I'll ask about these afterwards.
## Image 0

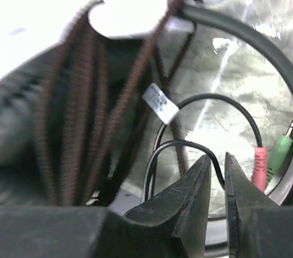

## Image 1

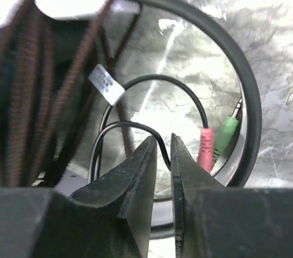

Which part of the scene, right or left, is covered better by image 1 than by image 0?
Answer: right
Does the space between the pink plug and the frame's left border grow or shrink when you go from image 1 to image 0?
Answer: grow
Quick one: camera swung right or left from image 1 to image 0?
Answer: left
